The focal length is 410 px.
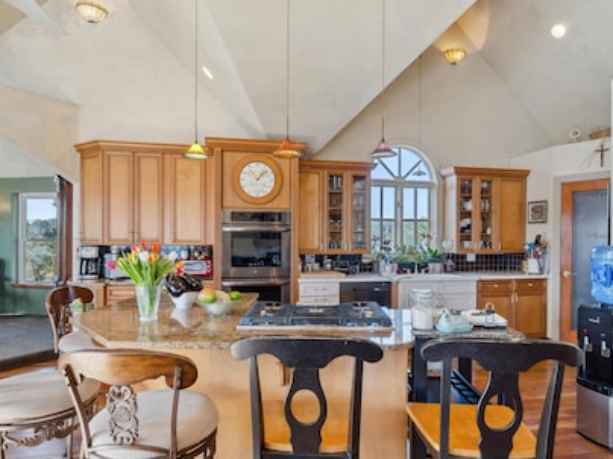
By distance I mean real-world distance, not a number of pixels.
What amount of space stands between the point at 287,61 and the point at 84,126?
10.3 ft

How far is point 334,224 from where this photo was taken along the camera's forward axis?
212 inches

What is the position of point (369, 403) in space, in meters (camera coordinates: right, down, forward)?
(0.31, 0.87, 1.98)

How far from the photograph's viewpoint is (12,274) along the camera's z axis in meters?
7.01

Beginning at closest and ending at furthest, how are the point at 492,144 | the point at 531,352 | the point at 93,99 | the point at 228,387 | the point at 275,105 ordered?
the point at 531,352
the point at 228,387
the point at 275,105
the point at 93,99
the point at 492,144

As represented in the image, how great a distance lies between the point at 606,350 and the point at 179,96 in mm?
5219

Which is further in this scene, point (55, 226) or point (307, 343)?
point (55, 226)

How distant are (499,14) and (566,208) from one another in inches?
107

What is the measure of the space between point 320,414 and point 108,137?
499cm

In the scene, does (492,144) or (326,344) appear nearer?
(326,344)

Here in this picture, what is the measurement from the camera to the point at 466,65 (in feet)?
20.1

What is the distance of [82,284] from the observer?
4.68m

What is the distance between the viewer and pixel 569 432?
294 cm

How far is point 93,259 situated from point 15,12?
10.1ft

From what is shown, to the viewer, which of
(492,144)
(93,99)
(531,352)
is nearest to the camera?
(531,352)

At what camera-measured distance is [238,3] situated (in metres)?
3.23

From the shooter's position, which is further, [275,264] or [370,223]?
[370,223]

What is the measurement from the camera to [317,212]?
5.29 m

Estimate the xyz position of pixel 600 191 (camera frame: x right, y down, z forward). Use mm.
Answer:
(3646, -464, 5010)

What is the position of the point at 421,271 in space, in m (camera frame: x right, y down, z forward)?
(1.62, 0.61, 5.68)

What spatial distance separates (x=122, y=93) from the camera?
5297 millimetres

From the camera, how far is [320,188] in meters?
5.30

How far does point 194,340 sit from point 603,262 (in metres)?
3.02
